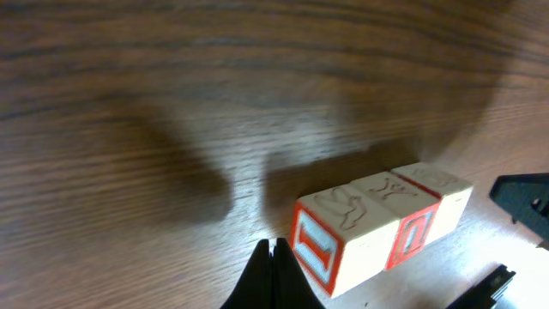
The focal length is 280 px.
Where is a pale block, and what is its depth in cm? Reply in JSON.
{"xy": [439, 183], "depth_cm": 14.1}
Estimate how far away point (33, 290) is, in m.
0.076
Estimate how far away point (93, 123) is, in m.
0.068
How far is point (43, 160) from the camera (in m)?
0.066
